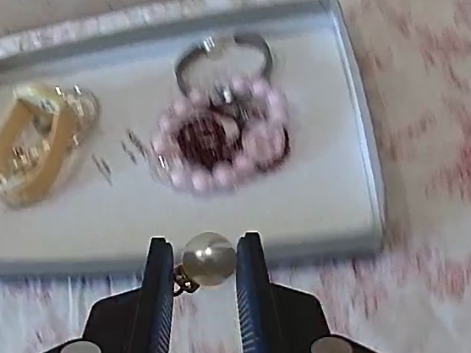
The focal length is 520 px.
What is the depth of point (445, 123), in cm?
28.7
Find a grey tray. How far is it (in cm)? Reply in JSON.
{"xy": [364, 114], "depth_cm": 28.1}
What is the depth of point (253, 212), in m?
0.280
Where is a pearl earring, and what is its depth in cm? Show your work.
Location: (209, 256)
Edges: (196, 237), (209, 287)
Size in pixels = sqrt((209 - 196)^2 + (287 - 237)^2) = 52 px
Actual size ≈ 1.3 cm
Depth = focal length * actual size / size in pixels = 520 * 1.3 / 52 = 13.0 cm
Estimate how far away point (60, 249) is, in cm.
29.3
